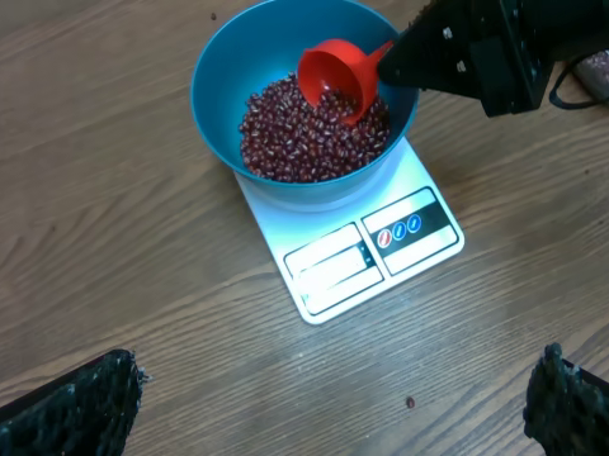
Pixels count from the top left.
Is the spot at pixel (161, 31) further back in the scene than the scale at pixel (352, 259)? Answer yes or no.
Yes

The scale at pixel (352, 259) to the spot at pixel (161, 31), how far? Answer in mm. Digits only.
338

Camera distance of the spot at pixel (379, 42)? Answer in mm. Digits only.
328

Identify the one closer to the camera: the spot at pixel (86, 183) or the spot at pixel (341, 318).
spot at pixel (341, 318)

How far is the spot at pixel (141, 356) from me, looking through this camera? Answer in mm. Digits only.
353

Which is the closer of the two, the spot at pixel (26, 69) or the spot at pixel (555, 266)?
spot at pixel (555, 266)

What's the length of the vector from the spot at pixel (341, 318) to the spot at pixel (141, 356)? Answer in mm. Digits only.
169

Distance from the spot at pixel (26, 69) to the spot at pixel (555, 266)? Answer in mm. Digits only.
571

